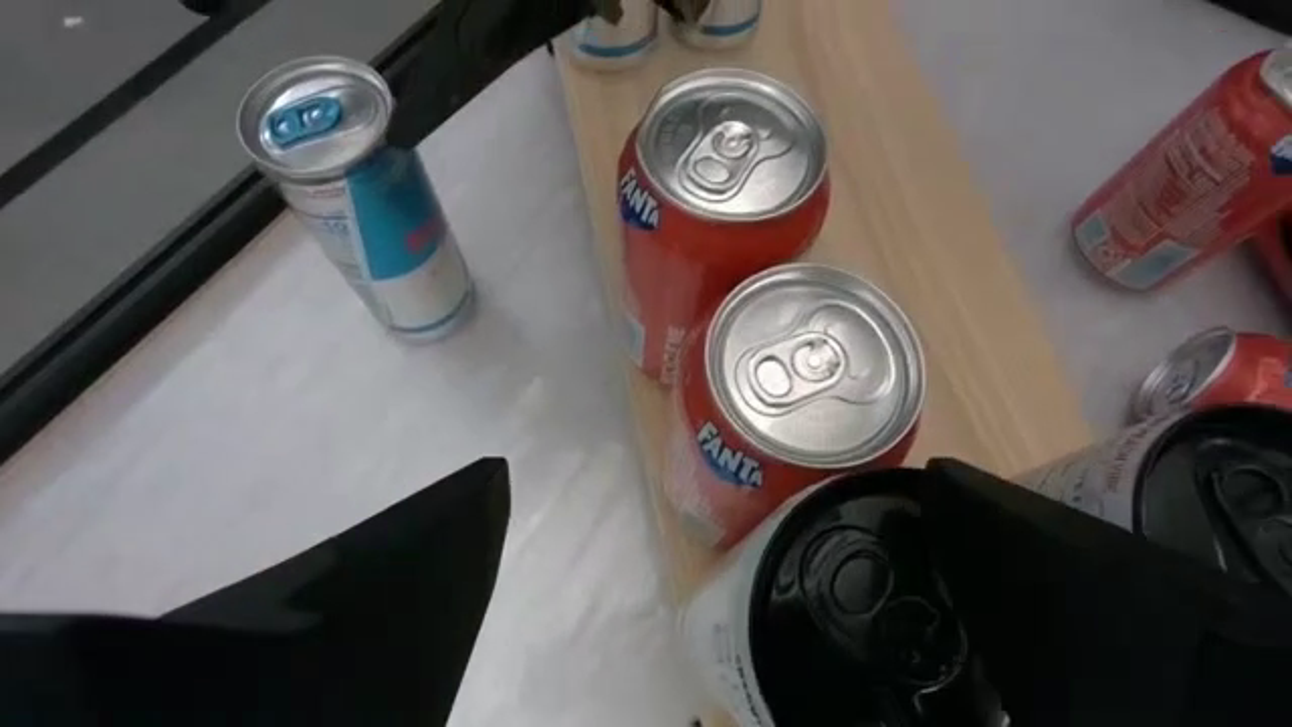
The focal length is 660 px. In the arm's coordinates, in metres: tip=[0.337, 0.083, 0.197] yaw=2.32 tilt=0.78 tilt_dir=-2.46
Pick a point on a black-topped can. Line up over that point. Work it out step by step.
Black-topped can: pixel (822, 635)
Where the gripper would land: (650, 600)
Gap right in the picture ≈ 0.017 m
Gap up in the picture ≈ -0.023 m
Picture right, in the arm's axes = (cos(yaw), sin(yaw)) = (cos(2.32), sin(2.32)) = (-0.681, 0.732)
Picture up, in the arm's axes = (-sin(yaw), cos(yaw)) = (-0.732, -0.681)
Move = gap right × picture right + gap up × picture up = 0.017 × (-0.681, 0.732) + (-0.023) × (-0.732, -0.681) = (0.005, 0.028) m
Goal = tip + move = (0.337, 0.083) + (0.005, 0.028) = (0.342, 0.111) m
Distance to move = √(0.005² + 0.028²) = 0.028 m
Already lined up (within 0.02 m)? 0.028 ≥ 0.02, so no
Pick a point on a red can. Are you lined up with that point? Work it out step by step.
Red can: pixel (723, 184)
Where the gripper would land: (650, 600)
Gap right in the picture ≈ 0.011 m
Gap up in the picture ≈ 0.091 m
Picture right, in the arm's axes = (cos(yaw), sin(yaw)) = (cos(2.32), sin(2.32)) = (-0.681, 0.732)
Picture up, in the arm's axes = (-sin(yaw), cos(yaw)) = (-0.732, -0.681)
Move = gap right × picture right + gap up × picture up = 0.011 × (-0.681, 0.732) + 0.091 × (-0.732, -0.681) = (-0.074, -0.054) m
Goal = tip + move = (0.337, 0.083) + (-0.074, -0.054) = (0.263, 0.029) m
Distance to move = √((-0.074)² + (-0.054)²) = 0.092 m
Lined up (within 0.02 m)? 0.092 ≥ 0.02, so no
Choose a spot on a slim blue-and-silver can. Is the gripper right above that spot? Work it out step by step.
Slim blue-and-silver can: pixel (315, 110)
Where the gripper would land: (650, 600)
Gap right in the picture ≈ -0.121 m
Gap up in the picture ≈ 0.147 m
Picture right, in the arm's axes = (cos(yaw), sin(yaw)) = (cos(2.32), sin(2.32)) = (-0.681, 0.732)
Picture up, in the arm's axes = (-sin(yaw), cos(yaw)) = (-0.732, -0.681)
Move = gap right × picture right + gap up × picture up = -0.121 × (-0.681, 0.732) + 0.147 × (-0.732, -0.681) = (-0.025, -0.189) m
Goal = tip + move = (0.337, 0.083) + (-0.025, -0.189) = (0.312, -0.106) m
Distance to move = √((-0.025)² + (-0.189)²) = 0.191 m
Lined up (within 0.02 m)? 0.191 ≥ 0.02, so no
